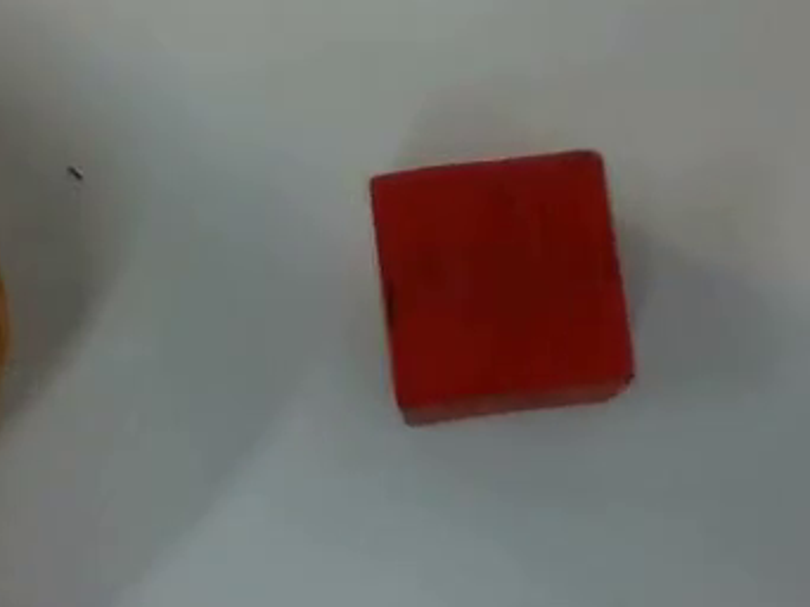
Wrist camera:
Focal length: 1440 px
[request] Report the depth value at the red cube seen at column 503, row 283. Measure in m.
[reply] ~0.293 m
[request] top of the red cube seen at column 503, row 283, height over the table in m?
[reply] ~0.051 m
